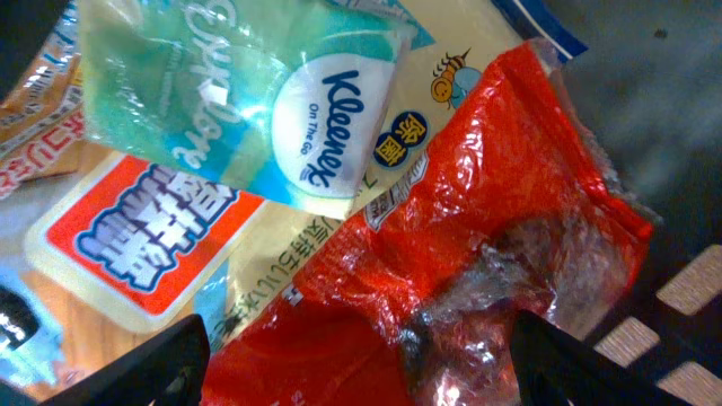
How should I move — left/right, up/down — so the gripper aims at the white strip seen at (533, 20)? Tell me briefly.
I'd say 5.9 centimetres to the right and 7.4 centimetres up.
Could you tell me the side and height adjustment to line the gripper up with the teal pack seen at (237, 85)? Tell me briefly.
3.1 centimetres to the left and 5.8 centimetres up.
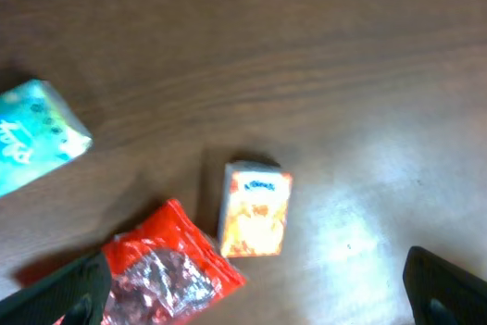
How should I move — left/right, up/down — so the gripper aims at the teal packet seen at (24, 134)? Tell me briefly.
I'd say 14.5 centimetres to the left and 0.4 centimetres up.
